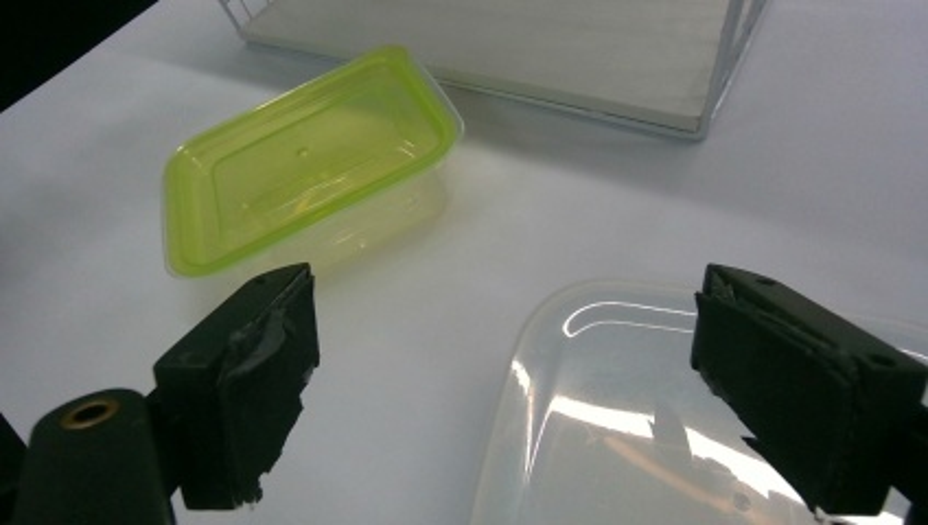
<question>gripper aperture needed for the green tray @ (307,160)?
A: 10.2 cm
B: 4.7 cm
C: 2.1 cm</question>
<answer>A: 10.2 cm</answer>
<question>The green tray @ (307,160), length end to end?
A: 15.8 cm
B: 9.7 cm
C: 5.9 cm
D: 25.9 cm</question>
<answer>A: 15.8 cm</answer>
